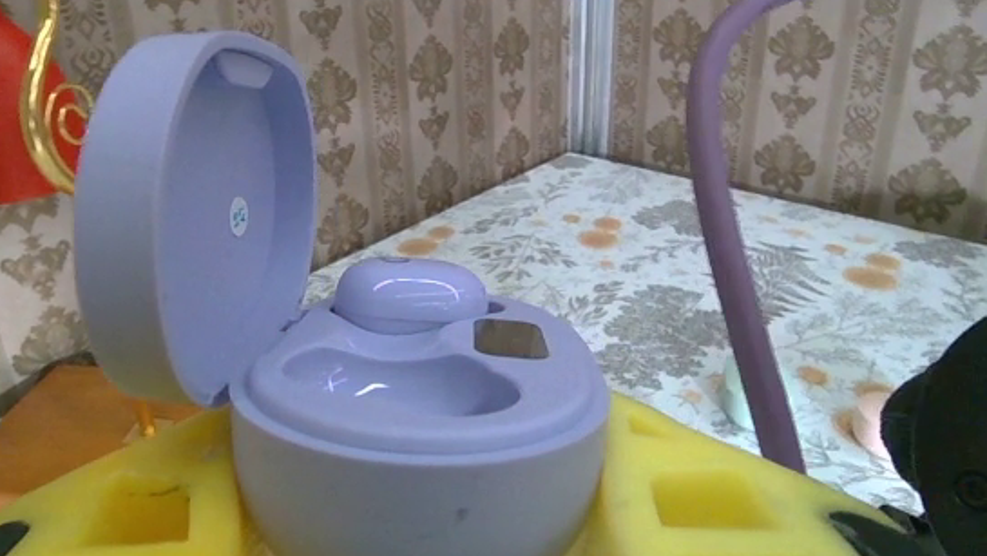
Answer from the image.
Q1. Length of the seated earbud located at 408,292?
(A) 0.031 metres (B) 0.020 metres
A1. (B)

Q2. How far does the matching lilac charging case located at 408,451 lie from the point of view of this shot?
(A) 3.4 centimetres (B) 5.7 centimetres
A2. (B)

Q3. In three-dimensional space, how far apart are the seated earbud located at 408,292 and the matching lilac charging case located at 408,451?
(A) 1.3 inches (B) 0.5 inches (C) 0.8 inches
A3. (A)

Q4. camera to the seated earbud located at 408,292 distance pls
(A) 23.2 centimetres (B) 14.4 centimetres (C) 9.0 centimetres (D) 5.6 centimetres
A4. (C)

